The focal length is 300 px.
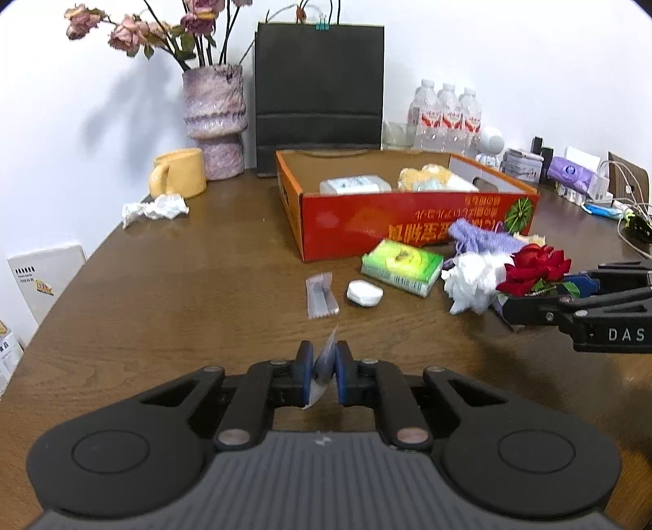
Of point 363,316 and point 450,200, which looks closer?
point 363,316

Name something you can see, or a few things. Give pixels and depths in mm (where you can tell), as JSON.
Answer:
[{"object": "worktop", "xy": [183, 294], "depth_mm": 264}, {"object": "small clear sachet", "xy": [325, 364]}]

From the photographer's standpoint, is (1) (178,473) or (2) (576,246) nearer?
(1) (178,473)

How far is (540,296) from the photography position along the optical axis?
0.16m

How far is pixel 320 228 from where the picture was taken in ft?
0.94

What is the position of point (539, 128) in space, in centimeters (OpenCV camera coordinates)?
(69.3, -46.5, 71.9)

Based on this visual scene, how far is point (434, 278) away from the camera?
0.864ft

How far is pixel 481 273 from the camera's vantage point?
213 millimetres

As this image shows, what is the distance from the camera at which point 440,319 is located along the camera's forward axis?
0.24 m

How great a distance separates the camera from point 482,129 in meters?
0.70

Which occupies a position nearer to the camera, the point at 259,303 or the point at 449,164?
the point at 259,303

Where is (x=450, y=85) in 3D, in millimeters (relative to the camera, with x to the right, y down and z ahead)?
(312, -467, 607)

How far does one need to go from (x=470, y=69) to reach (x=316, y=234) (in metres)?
0.72

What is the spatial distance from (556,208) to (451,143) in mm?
313

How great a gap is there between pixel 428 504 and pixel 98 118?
0.88 metres

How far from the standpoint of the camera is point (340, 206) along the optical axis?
0.28m

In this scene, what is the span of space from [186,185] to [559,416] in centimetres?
56.0

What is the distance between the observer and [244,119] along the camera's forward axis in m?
0.56
